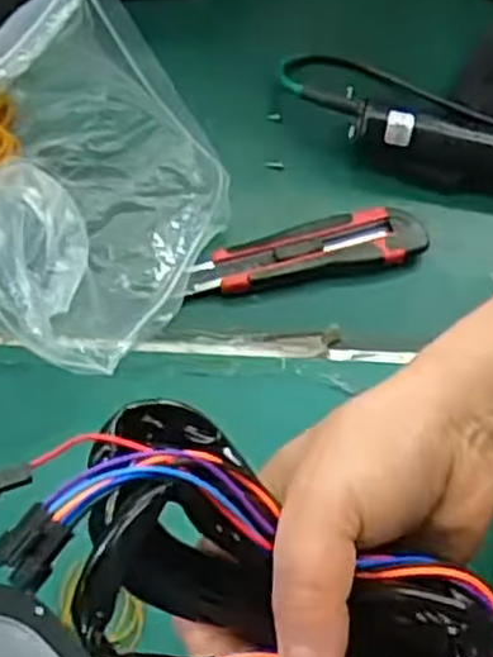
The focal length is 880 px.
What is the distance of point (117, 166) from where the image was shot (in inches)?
23.23

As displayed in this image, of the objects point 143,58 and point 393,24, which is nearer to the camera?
point 143,58

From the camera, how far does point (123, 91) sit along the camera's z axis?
588mm

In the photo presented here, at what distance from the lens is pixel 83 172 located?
0.586 m

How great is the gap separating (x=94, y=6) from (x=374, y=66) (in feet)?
0.812

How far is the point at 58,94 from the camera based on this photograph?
592mm

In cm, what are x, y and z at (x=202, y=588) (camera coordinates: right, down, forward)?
(-1.4, 7.8, 26.9)

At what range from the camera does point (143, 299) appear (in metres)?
0.546

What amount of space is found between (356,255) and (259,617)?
1.091ft

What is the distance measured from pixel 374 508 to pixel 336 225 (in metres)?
0.331

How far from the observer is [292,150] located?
0.621 meters

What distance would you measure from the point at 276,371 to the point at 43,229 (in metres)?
0.168

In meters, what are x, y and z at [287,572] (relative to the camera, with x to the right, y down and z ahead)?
(0.012, 0.071, 0.260)

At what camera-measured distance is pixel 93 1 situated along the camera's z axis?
0.486 metres

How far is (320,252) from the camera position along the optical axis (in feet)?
1.846

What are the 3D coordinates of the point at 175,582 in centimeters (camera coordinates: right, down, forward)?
(-2.1, 7.6, 26.5)

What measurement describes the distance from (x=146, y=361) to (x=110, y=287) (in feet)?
0.178

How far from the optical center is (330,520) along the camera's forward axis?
26.3 centimetres

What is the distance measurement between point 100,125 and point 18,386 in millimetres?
190
